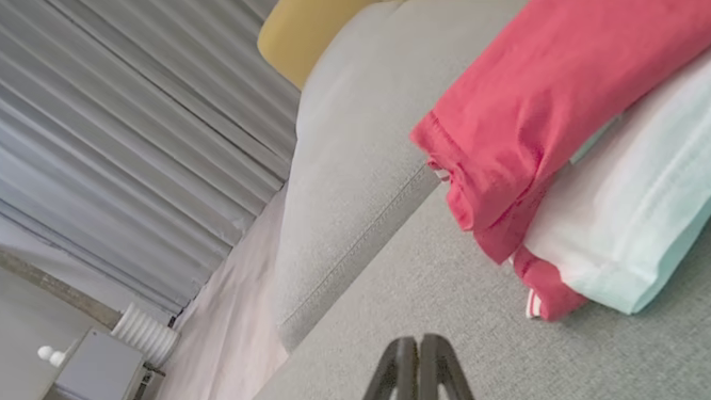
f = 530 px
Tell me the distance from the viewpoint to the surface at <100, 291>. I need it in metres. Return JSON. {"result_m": 3.85}
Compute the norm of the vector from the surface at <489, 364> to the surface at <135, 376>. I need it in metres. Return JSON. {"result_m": 3.13}
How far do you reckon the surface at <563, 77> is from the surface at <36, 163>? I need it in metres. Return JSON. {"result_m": 4.20}
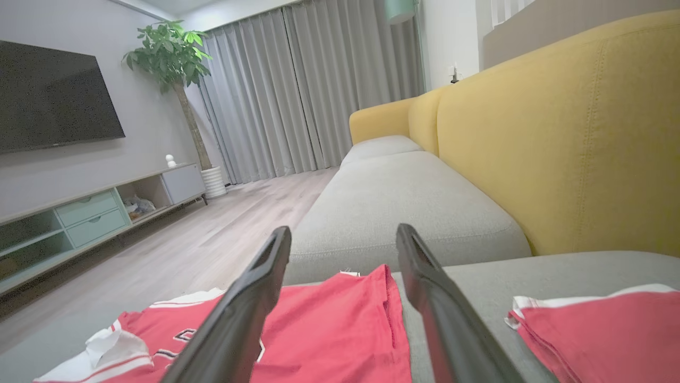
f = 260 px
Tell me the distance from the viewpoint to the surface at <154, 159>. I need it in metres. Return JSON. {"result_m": 2.73}
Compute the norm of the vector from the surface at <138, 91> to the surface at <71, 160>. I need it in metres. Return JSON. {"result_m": 1.09}
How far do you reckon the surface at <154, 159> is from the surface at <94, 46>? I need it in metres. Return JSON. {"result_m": 1.09}
